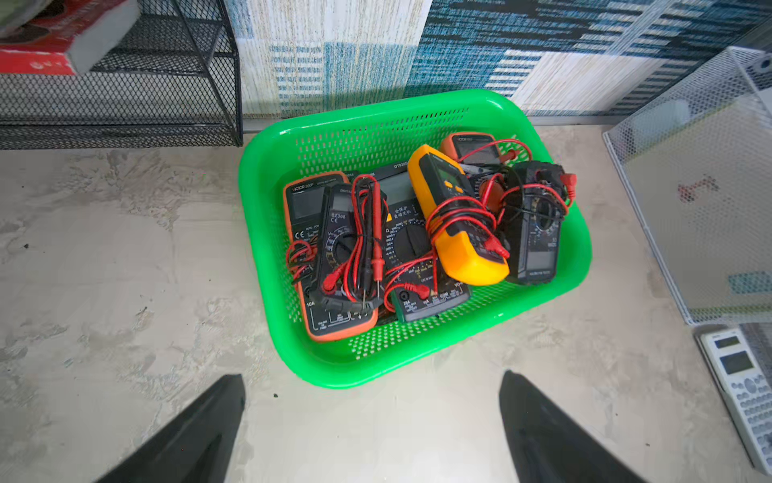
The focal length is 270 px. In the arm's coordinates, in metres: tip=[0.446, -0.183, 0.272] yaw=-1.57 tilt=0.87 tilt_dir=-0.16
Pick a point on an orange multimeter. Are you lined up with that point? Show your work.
Orange multimeter: pixel (331, 326)
Where the gripper would land, going straight down: (342, 367)
Gap right in the image ≈ -0.011 m
Gap up in the image ≈ 0.033 m
Image right, in the arm's axes = (cos(yaw), sin(yaw)) = (cos(-1.57), sin(-1.57)) = (0.001, -1.000)
Image up, in the arm's axes = (-sin(yaw), cos(yaw)) = (1.000, 0.001)
Move = gap right * image right + gap up * image up = -0.011 * (0.001, -1.000) + 0.033 * (1.000, 0.001) = (0.033, 0.011) m
New position = tip + move = (0.446, -0.183) + (0.033, 0.011) = (0.479, -0.172) m
Length of the move = sqrt(0.033^2 + 0.011^2) = 0.035 m
Lined up (within 0.02 m)? 0.035 >= 0.02, so no
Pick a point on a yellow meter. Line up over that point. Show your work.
Yellow meter: pixel (473, 255)
Where the gripper would land, going straight down: (342, 367)
Gap right in the image ≈ 0.094 m
Gap up in the image ≈ 0.078 m
Image right, in the arm's axes = (cos(yaw), sin(yaw)) = (cos(-1.57), sin(-1.57)) = (0.001, -1.000)
Image up, in the arm's axes = (-sin(yaw), cos(yaw)) = (1.000, 0.001)
Move = gap right * image right + gap up * image up = 0.094 * (0.001, -1.000) + 0.078 * (1.000, 0.001) = (0.078, -0.094) m
New position = tip + move = (0.446, -0.183) + (0.078, -0.094) = (0.524, -0.277) m
Length of the move = sqrt(0.078^2 + (-0.094)^2) = 0.122 m
Already lined up (within 0.02 m)? 0.122 >= 0.02, so no
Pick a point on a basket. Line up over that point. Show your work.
Basket: pixel (363, 138)
Where the gripper would land, going straight down: (342, 367)
Gap right in the image ≈ 0.014 m
Gap up in the image ≈ 0.241 m
Image right, in the arm's axes = (cos(yaw), sin(yaw)) = (cos(-1.57), sin(-1.57)) = (0.001, -1.000)
Image up, in the arm's axes = (-sin(yaw), cos(yaw)) = (1.000, 0.001)
Move = gap right * image right + gap up * image up = 0.014 * (0.001, -1.000) + 0.241 * (1.000, 0.001) = (0.241, -0.014) m
New position = tip + move = (0.446, -0.183) + (0.241, -0.014) = (0.687, -0.197) m
Length of the move = sqrt(0.241^2 + (-0.014)^2) = 0.241 m
Already lined up (within 0.02 m)? 0.241 >= 0.02, so no
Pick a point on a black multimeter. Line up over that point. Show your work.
Black multimeter: pixel (405, 245)
Where the gripper would land, going straight down: (342, 367)
Gap right in the image ≈ 0.060 m
Gap up in the image ≈ 0.107 m
Image right, in the arm's axes = (cos(yaw), sin(yaw)) = (cos(-1.57), sin(-1.57)) = (0.001, -1.000)
Image up, in the arm's axes = (-sin(yaw), cos(yaw)) = (1.000, 0.001)
Move = gap right * image right + gap up * image up = 0.060 * (0.001, -1.000) + 0.107 * (1.000, 0.001) = (0.107, -0.060) m
New position = tip + move = (0.446, -0.183) + (0.107, -0.060) = (0.553, -0.243) m
Length of the move = sqrt(0.107^2 + (-0.060)^2) = 0.123 m
Already lined up (within 0.02 m)? 0.123 >= 0.02, so no
